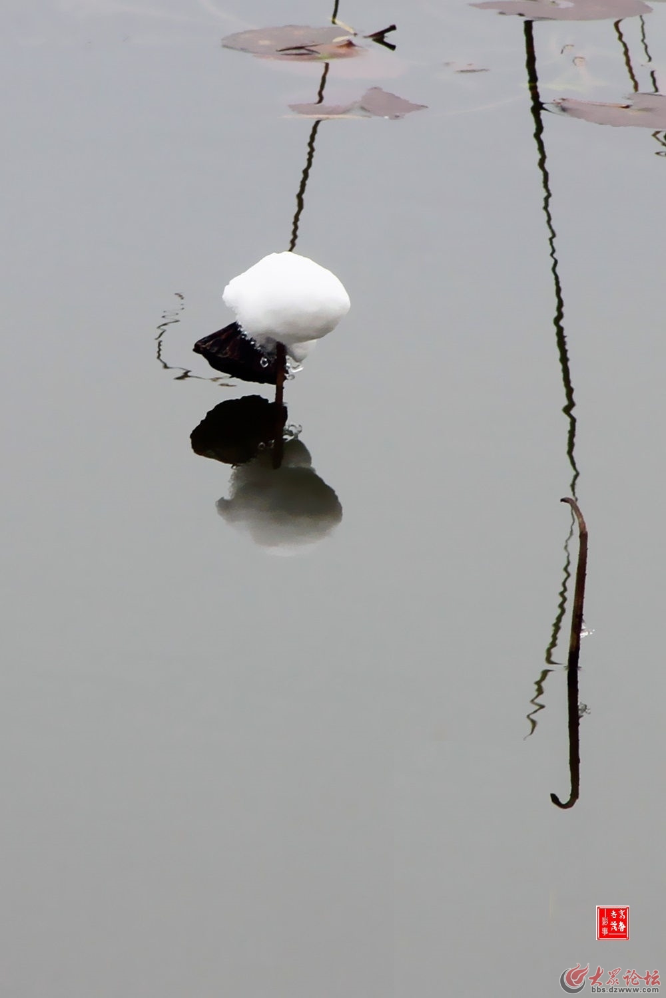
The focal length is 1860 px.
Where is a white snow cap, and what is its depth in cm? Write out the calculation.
Location: (287, 301)
Edge pixels: (223, 295), (348, 309)
Apparent size = √((348 − 223)² + (309 − 295)²) = 126 px
True size ≈ 9.6 cm
Distance from the camera = focal length × true size / apparent size = 1860 × 9.6 / 126 = 141.7 cm
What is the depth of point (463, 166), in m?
1.94
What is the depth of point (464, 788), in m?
1.21
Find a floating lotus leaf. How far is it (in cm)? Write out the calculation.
Location: (365, 105)
Edge pixels: (292, 110), (426, 105)
Apparent size = √((426 − 292)² + (110 − 105)²) = 134 px
True size ≈ 14.9 cm
Distance from the camera = focal length × true size / apparent size = 1860 × 14.9 / 134 = 206.8 cm
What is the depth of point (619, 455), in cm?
147.9
